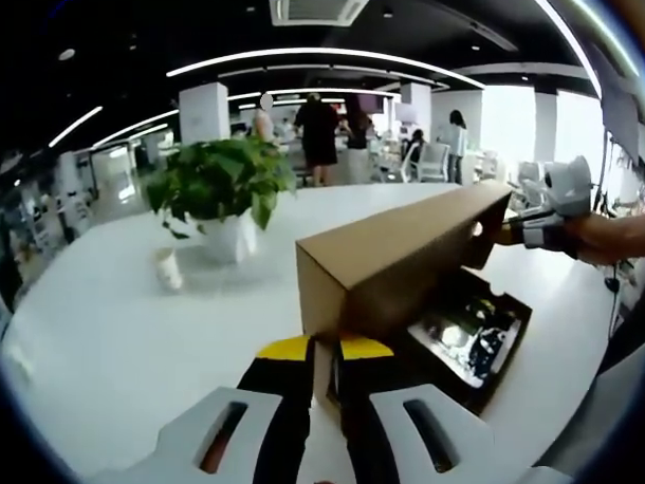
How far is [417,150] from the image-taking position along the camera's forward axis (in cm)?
281.3

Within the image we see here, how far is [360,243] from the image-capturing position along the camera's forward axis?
0.359ft

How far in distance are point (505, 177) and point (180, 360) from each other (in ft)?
17.589

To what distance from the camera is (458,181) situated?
333.9cm

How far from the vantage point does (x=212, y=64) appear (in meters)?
3.164

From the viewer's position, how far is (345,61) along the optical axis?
4065 millimetres

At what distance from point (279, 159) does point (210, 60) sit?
3.966 metres

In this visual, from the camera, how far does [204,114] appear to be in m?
4.124

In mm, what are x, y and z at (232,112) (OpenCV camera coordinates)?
(-2529, -3575, 5105)

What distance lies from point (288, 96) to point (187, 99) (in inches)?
107.27

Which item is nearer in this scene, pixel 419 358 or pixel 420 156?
pixel 419 358

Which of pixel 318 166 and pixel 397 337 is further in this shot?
pixel 318 166

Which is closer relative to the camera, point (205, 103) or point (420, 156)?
point (420, 156)

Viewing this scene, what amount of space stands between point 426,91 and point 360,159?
435.7 cm

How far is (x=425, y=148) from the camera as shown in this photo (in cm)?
269.6

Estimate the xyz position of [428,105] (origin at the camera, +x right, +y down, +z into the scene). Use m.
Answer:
(2.992, -3.849, 4.936)

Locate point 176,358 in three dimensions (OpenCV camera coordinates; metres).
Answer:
(-0.242, 0.194, 0.274)

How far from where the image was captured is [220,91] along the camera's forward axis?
4.154 meters

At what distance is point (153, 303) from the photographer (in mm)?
381

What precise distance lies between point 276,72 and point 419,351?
20.355 feet

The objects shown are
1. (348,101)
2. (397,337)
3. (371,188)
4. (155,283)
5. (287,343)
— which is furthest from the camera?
(348,101)

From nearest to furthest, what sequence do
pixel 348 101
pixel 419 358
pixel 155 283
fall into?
pixel 419 358 < pixel 155 283 < pixel 348 101

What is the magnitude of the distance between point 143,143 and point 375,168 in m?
5.727
